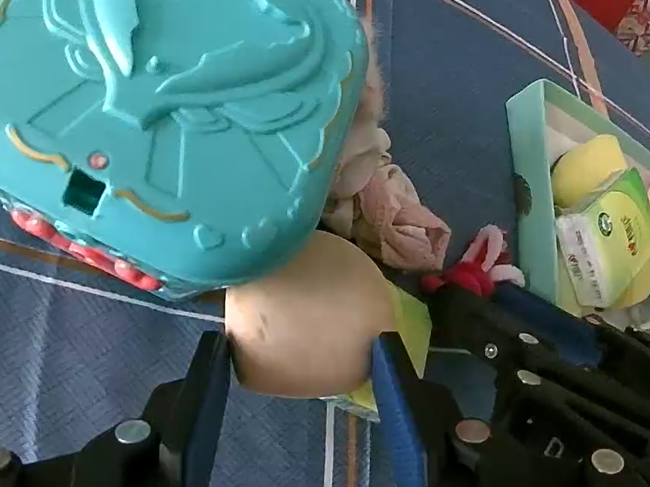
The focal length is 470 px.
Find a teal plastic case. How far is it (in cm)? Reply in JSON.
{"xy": [157, 94], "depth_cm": 7.6}
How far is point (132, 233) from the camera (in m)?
0.07
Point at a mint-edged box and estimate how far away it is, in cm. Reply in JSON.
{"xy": [539, 128], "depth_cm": 21.3}
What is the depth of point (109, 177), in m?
0.07
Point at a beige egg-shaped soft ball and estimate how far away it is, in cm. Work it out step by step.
Position in the image: (304, 326)
Edge pixels: (238, 374), (383, 277)
Size in pixels = √((383 − 238)² + (374 − 277)²) = 174 px
True size ≈ 4.8 cm
Distance = focal length × true size ÷ size in pixels = 470 × 4.8 ÷ 174 = 13.0 cm
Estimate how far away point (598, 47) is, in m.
0.36
